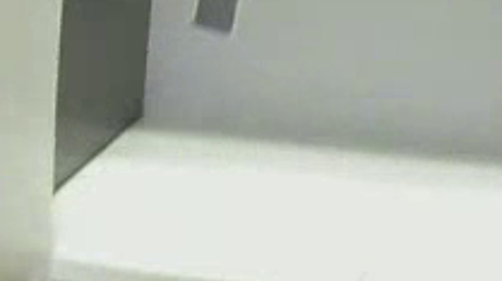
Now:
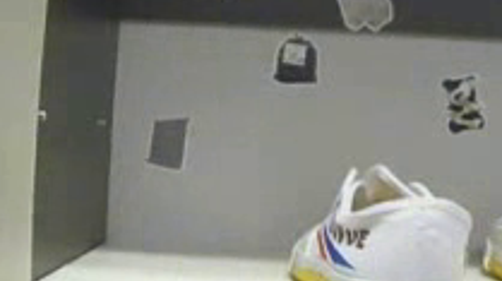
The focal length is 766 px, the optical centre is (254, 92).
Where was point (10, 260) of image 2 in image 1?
[24, 179]
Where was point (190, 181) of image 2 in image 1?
[242, 48]
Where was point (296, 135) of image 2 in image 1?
[367, 1]
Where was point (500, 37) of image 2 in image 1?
out of view
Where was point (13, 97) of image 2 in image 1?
out of view
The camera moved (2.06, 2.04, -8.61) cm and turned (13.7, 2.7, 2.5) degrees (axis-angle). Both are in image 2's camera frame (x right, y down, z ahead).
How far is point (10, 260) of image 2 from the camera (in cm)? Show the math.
Match in image 1: (24, 179)
Lens distortion: too large to triangulate
Estimated depth ≈ 33.8 cm
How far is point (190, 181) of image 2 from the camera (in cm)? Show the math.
Match in image 1: (242, 48)
Lens distortion: too large to triangulate
Estimated depth ≈ 64.8 cm
